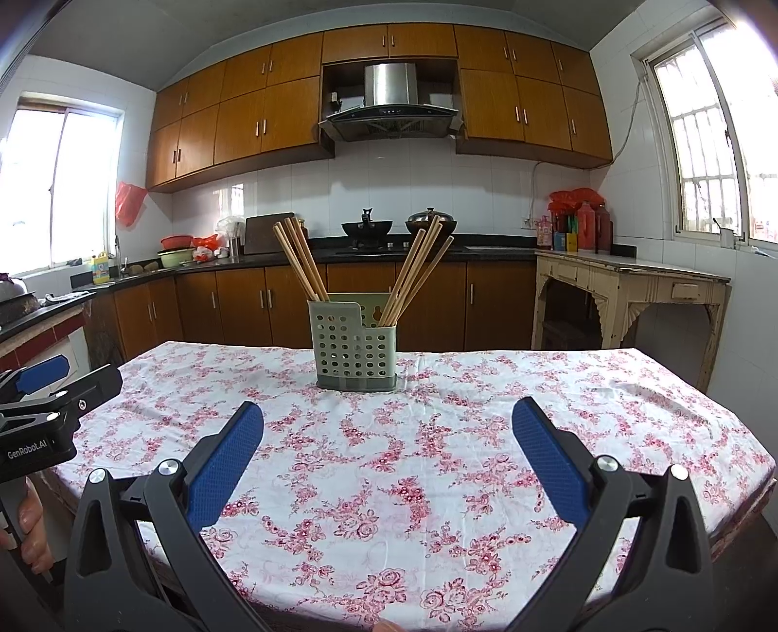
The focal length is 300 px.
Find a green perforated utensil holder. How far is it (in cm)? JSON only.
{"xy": [352, 349], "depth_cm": 42.6}
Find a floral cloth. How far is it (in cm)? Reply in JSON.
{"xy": [403, 505], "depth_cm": 23.1}
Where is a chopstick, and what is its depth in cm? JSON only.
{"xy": [311, 292], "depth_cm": 40.9}
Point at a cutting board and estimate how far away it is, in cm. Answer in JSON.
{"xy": [260, 240], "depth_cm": 202.5}
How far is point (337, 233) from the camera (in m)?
2.044
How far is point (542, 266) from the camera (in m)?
1.337
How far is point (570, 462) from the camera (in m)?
0.065
